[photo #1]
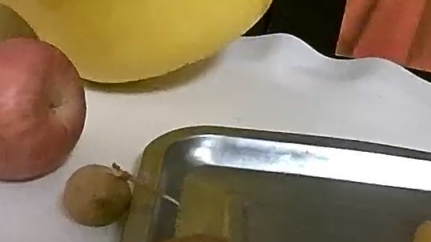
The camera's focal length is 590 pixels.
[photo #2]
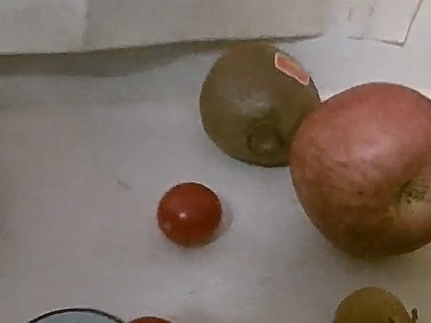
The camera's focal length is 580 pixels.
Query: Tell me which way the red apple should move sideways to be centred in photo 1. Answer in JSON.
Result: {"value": "right"}
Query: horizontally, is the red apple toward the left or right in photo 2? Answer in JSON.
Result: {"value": "right"}
